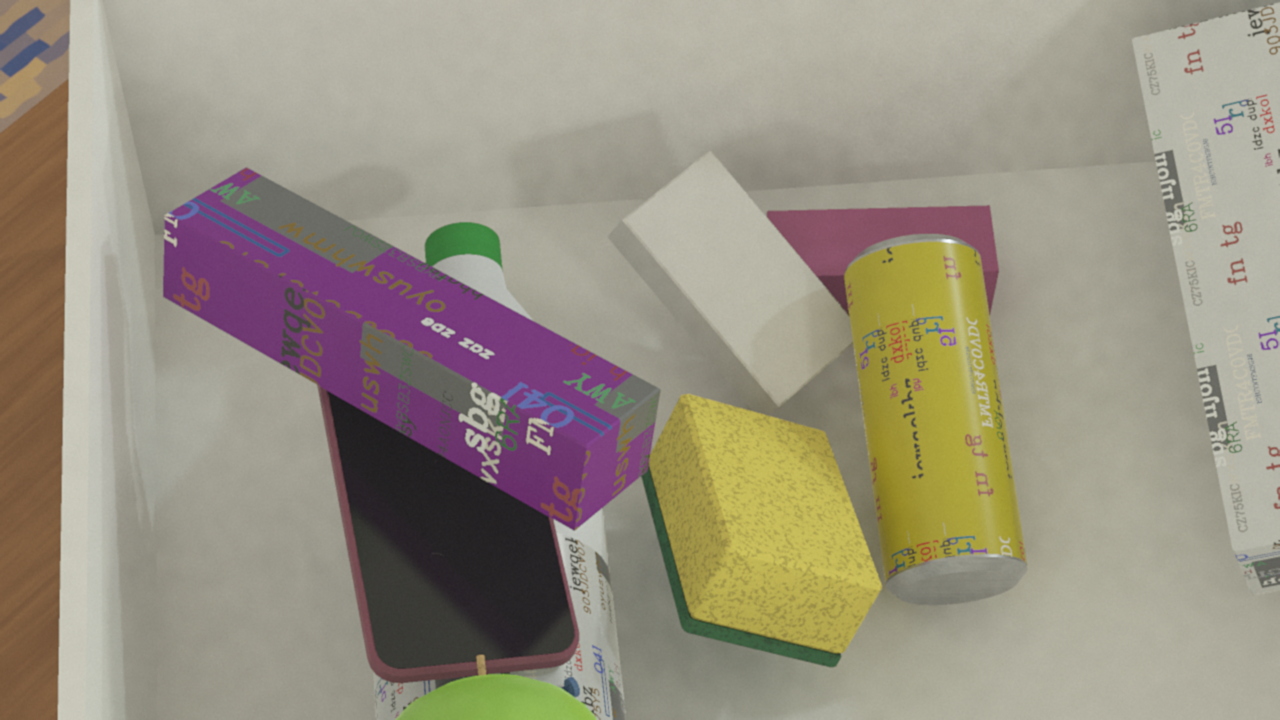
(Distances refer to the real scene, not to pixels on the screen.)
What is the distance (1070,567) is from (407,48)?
1.066ft

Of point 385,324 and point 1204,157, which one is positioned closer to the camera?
point 385,324

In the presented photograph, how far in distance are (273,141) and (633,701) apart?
10.61 inches

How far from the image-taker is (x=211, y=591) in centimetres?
105.7

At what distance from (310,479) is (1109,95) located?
0.362m

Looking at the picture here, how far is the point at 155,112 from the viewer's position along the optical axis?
1.086 metres

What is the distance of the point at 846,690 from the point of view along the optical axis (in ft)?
3.403

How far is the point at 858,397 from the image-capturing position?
1110 millimetres

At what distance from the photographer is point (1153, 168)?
1.177 meters

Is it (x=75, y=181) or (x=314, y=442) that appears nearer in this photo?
(x=75, y=181)

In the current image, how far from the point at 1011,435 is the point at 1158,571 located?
3.18 inches

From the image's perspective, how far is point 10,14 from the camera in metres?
2.308

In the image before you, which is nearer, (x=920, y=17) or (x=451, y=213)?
(x=920, y=17)

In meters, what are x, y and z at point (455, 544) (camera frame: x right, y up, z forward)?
(-0.064, -0.064, 0.956)

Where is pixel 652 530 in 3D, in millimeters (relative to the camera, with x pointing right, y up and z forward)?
(5, -66, 1075)

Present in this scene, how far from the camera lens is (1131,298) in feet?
3.737

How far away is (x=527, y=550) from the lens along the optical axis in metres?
0.960

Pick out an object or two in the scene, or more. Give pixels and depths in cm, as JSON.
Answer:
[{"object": "sponge", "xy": [758, 532], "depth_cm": 97.9}, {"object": "can", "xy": [934, 421], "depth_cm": 102.5}]
